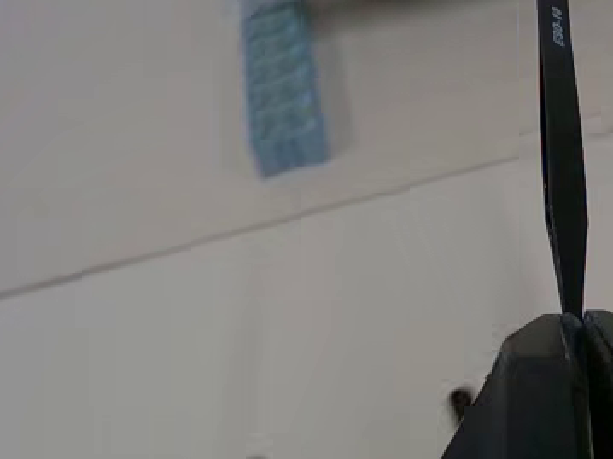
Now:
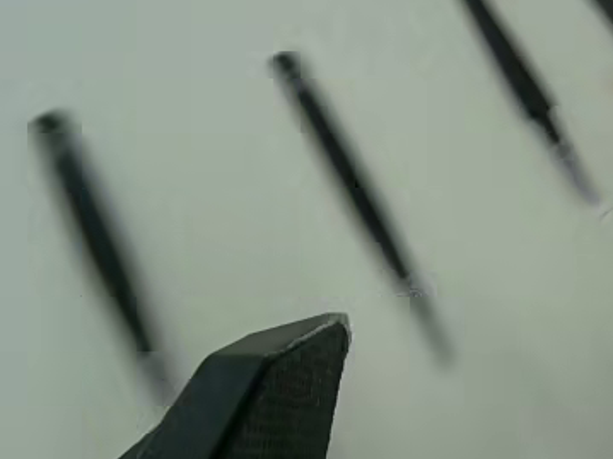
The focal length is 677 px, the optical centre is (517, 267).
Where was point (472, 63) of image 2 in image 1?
hidden
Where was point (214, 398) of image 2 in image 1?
on the gripper
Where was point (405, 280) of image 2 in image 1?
out of view
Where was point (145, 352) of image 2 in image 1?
out of view
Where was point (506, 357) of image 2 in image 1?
out of view
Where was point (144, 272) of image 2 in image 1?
out of view
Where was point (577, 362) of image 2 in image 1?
out of view
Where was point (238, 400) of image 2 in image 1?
on the gripper
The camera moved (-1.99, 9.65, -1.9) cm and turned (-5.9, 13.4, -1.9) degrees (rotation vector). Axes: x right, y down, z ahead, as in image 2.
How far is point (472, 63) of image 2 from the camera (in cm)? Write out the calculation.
Match in image 1: hidden, so can't triangulate
Depth by eye ~ 22.4 cm
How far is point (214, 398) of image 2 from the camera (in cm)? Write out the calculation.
Match in image 1: it moves with the camera, so can't triangulate
Depth by eye ~ 6.7 cm
